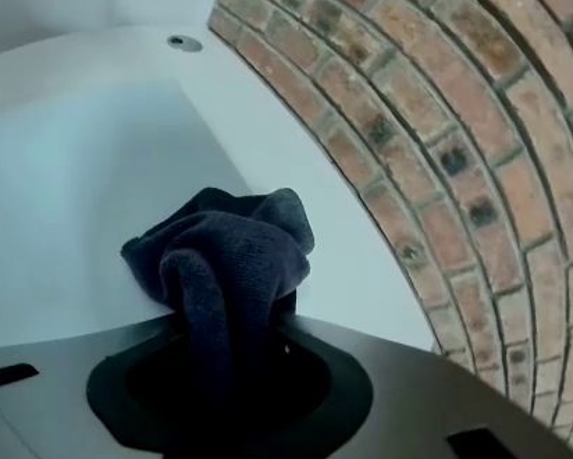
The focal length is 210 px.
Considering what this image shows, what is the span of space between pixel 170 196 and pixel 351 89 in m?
0.276

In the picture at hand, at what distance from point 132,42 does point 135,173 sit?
0.273 metres

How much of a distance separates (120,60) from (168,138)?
173mm

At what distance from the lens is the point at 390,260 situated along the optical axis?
0.340 m

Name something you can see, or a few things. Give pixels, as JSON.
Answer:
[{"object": "cloth", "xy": [221, 244]}]

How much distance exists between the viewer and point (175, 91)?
21.6cm

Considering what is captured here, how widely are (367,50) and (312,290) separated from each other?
303 millimetres

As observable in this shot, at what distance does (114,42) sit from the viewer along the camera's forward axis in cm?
18.1

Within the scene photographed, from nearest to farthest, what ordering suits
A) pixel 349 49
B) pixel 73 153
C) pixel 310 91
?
pixel 73 153, pixel 349 49, pixel 310 91

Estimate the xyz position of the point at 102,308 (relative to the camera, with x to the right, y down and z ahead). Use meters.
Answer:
(-0.133, 0.064, 0.115)

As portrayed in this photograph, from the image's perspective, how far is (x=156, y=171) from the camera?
0.172 metres

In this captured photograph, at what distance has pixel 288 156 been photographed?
28.5cm

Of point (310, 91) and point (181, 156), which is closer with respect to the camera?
point (181, 156)

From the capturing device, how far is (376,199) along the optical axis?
0.325 meters

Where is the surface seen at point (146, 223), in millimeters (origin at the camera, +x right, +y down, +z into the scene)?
(-119, -4, 154)

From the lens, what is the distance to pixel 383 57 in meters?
0.217

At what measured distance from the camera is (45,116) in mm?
108

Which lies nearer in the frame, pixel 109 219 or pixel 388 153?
pixel 109 219
